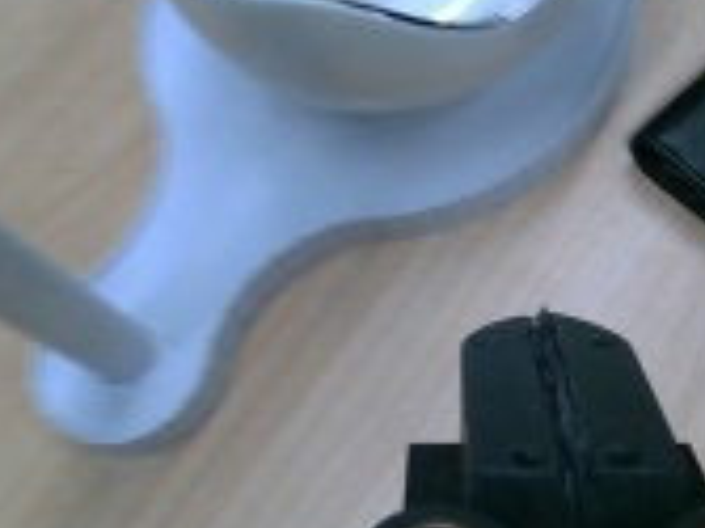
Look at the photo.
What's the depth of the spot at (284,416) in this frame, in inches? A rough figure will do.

Somewhere near 11 in.

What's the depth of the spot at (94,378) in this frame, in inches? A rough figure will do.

Somewhere near 11 in.

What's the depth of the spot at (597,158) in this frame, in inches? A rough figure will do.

Somewhere near 11 in.

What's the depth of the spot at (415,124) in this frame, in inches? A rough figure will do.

Somewhere near 11 in.

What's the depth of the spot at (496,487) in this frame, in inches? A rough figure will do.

Somewhere near 3 in.

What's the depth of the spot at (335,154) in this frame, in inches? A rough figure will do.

Somewhere near 11 in.

